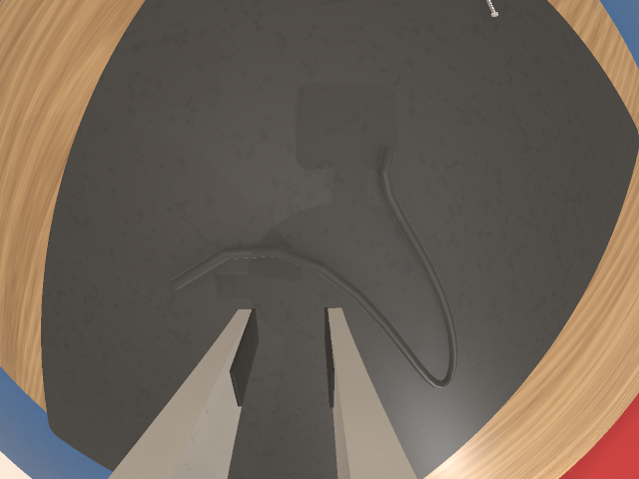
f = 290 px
**Distance from the bolt at x=492, y=9 to the point at x=498, y=63? Report lengths in inches. Format: JSON**
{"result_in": 1.5}

**From where the camera is, is the point at x=541, y=303 the more distant one compared to the point at x=262, y=206? Format: JSON**
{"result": true}

**How much distance separates the camera from the bolt at x=492, y=9? Report lengths in inches. Format: JSON**
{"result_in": 4.9}

**In this image, is the point at x=309, y=239 over 10 inches away from the camera? Format: JSON**
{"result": false}

